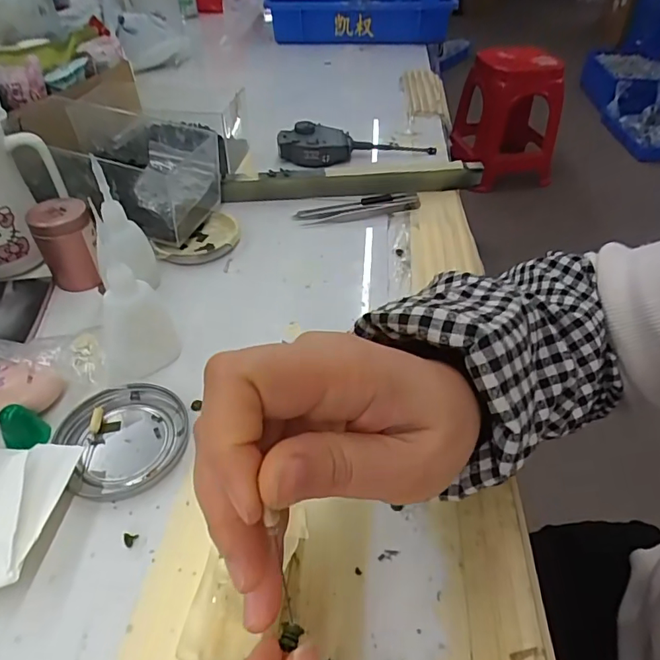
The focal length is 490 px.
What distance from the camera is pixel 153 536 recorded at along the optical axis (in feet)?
0.86

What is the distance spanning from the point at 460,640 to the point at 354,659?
5.0cm

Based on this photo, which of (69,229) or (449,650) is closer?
(449,650)

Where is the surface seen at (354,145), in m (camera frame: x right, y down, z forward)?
(0.029, -0.218, 0.579)

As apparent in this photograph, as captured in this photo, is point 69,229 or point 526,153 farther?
point 526,153

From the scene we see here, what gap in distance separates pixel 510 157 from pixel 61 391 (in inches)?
84.42

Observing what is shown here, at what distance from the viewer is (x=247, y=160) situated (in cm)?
58.1

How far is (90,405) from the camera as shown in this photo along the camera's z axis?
12.54 inches

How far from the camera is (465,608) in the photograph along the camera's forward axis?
0.786 feet

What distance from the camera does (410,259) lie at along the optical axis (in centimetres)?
44.5

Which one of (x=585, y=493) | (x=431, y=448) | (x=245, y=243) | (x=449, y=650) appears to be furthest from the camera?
(x=585, y=493)

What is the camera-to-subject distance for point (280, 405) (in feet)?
0.46

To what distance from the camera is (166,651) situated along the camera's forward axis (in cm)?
22.6

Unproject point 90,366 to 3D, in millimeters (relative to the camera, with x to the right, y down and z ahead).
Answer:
(-161, 24, 330)

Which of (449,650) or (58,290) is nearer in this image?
(449,650)

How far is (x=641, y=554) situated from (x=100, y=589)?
411mm

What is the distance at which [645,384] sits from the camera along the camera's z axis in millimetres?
308

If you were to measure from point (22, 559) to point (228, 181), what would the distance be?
1.238ft

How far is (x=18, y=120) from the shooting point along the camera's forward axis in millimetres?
449

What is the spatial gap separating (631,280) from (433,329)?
0.570ft

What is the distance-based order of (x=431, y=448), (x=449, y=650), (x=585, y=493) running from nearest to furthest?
1. (x=431, y=448)
2. (x=449, y=650)
3. (x=585, y=493)

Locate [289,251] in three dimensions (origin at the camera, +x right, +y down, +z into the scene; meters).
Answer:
(-0.038, -0.073, 0.452)

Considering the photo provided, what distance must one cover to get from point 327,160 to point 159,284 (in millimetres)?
259
